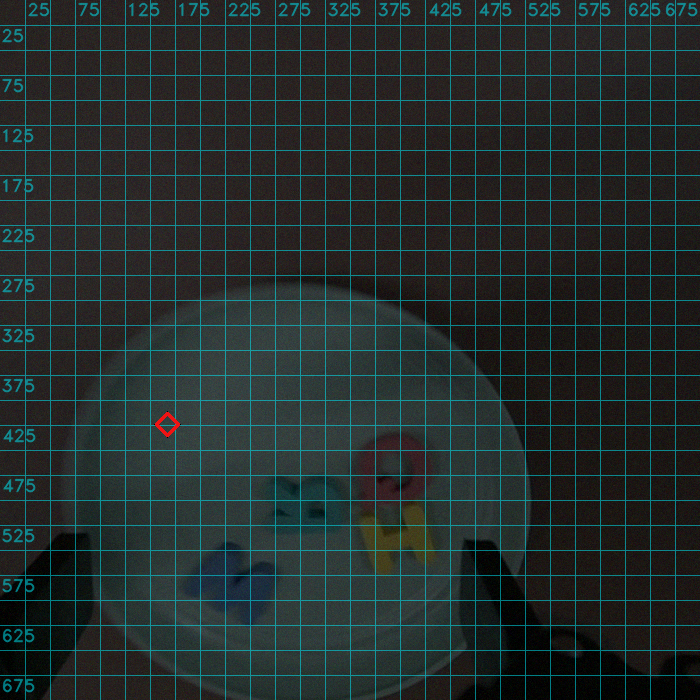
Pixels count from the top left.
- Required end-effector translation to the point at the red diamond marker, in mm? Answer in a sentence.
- Relative to the jaws and in their own frame, the point at the red diamond marker is 58 mm left, 11 mm up and 121 mm forward.
